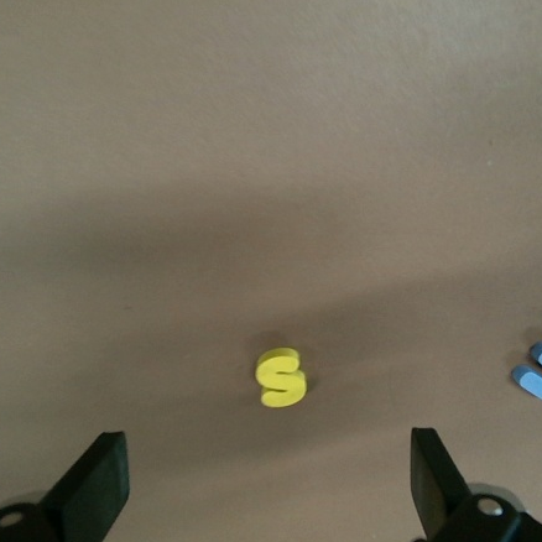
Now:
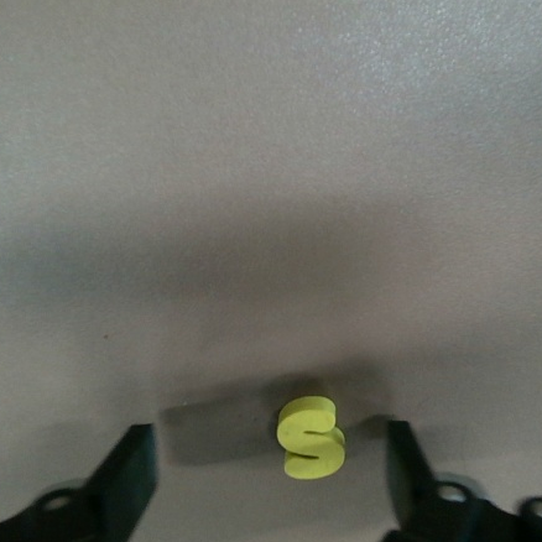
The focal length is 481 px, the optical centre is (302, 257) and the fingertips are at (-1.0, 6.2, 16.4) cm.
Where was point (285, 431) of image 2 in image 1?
[262, 372]
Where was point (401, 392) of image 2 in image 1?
[346, 341]
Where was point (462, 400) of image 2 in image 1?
[389, 346]
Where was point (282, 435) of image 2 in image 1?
[260, 376]
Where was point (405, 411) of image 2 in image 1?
[349, 354]
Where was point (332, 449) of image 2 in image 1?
[297, 384]
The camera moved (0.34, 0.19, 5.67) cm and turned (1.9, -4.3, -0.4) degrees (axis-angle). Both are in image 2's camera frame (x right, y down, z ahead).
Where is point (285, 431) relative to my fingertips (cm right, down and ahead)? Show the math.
Same point in image 1: (262, 372)
Lens distortion: small
With the camera's turn undone = (262, 372) rotated by (-1.9, 4.3, 0.4) degrees = (297, 388)
Parallax in y = 388 − 431 = -43 px
Pixels from centre = 388 − 257 = 131 px
Depth = (focal length × move down − pixels from centre × move ahead) / parallax = (481 × 0.19 − 131 × 5.67) / (-43) = (91.39 − 742.77) / (-43) = -651.38 / (-43) = 15.1 cm
Right of the camera = (x − centre x) × depth / focal length = (285 − 302) × 15.1 / 481 = -0.5 cm
Down from the camera = (y − centre y) × depth / focal length = (431 − 257) × 15.1 / 481 = 5.5 cm
From the fingertips = (right, down, depth) − fingertips = (-0.5, 5.5, 15.1) − (-1.0, 6.2, 16.4) = (0.5, -0.7, -1.3) cm
Is that point where the fingertips would close? yes
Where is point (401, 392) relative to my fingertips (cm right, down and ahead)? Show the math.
Same point in image 1: (346, 341)
Lens distortion: small
With the camera's turn undone = (346, 341) rotated by (-1.9, 4.3, 0.4) degrees = (382, 359)
Parallax in y = 359 − 392 = -33 px
Pixels from centre = 359 − 257 = 102 px
Depth = (focal length × move down − pixels from centre × move ahead) / parallax = (481 × 0.19 − 102 × 5.67) / (-33) = (91.39 − 578.34) / (-33) = -486.95 / (-33) = 14.8 cm
Right of the camera = (x − centre x) × depth / focal length = (401 − 302) × 14.8 / 481 = 3.0 cm
Down from the camera = (y − centre y) × depth / focal length = (392 − 257) × 14.8 / 481 = 4.2 cm
From the fingertips = (right, down, depth) − fingertips = (3.0, 4.2, 14.8) − (-1.0, 6.2, 16.4) = (4.0, -2.0, -1.6) cm
Is that point where the fingertips would close? no
